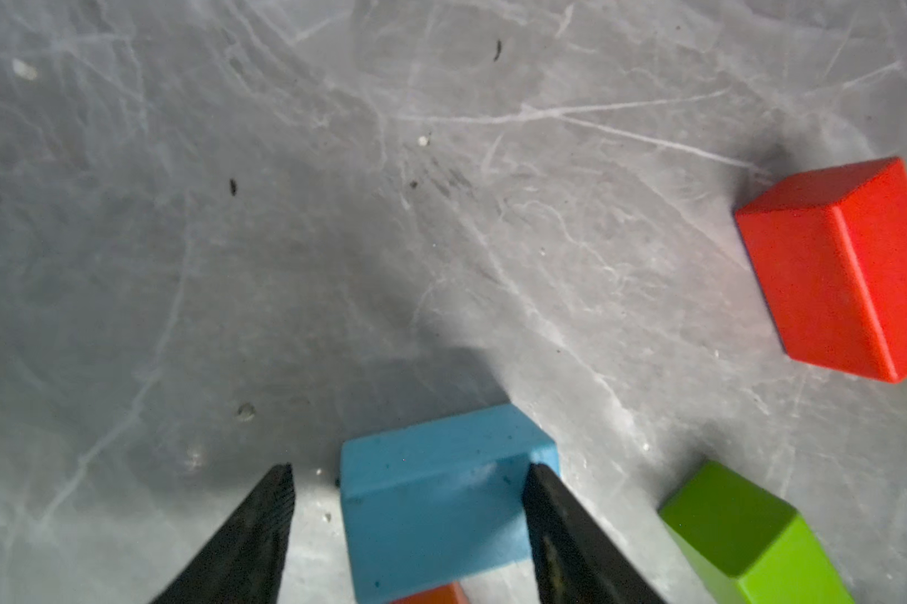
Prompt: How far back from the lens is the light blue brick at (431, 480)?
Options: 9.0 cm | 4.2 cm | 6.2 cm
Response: 9.0 cm

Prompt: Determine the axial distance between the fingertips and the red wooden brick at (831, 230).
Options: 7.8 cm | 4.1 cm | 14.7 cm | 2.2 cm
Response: 4.1 cm

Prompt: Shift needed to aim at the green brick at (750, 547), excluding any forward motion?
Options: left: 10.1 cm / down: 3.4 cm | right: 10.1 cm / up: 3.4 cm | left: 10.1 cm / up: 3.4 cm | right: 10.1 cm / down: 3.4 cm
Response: right: 10.1 cm / down: 3.4 cm

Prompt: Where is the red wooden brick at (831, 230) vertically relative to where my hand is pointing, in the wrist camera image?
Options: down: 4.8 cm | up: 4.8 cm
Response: up: 4.8 cm

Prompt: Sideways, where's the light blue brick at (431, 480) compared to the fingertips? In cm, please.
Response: Right: 0.2 cm

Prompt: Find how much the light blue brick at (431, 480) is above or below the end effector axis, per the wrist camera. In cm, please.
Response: Up: 0.5 cm

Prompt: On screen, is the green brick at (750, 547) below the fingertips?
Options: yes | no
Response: yes

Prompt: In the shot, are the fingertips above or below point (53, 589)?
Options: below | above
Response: above

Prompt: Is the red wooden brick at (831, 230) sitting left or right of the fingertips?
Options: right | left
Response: right

